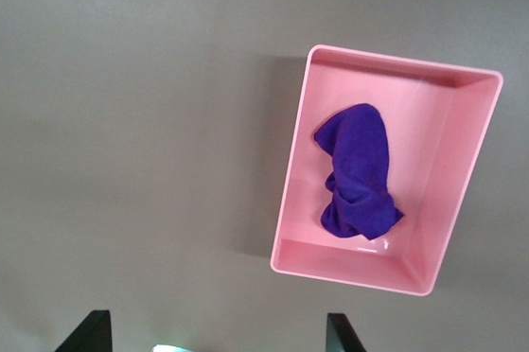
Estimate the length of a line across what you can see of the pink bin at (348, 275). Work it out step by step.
Real span ≈ 25.2 cm
Edges: (289, 154), (466, 186)
Span in pixels = sqrt((466 - 289)^2 + (186 - 154)^2) = 180 px
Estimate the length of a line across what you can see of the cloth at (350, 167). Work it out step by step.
Real span ≈ 20.0 cm
Edges: (339, 112), (366, 238)
Span in pixels = sqrt((366 - 339)^2 + (238 - 112)^2) = 129 px
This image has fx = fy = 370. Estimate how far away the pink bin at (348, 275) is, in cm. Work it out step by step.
Distance = focal length * real span / span in pixels = 370 * 25.2 / 180 = 51.8 cm
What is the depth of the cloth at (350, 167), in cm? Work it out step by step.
Distance = focal length * real span / span in pixels = 370 * 20.0 / 129 = 57.4 cm
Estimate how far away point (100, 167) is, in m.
0.622
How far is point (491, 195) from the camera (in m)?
0.582
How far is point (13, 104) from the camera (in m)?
0.603
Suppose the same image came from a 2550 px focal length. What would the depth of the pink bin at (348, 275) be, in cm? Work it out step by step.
Distance = focal length * real span / span in pixels = 2550 * 25.2 / 180 = 357.0 cm
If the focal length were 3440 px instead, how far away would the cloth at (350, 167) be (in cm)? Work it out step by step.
Distance = focal length * real span / span in pixels = 3440 * 20.0 / 129 = 533.3 cm
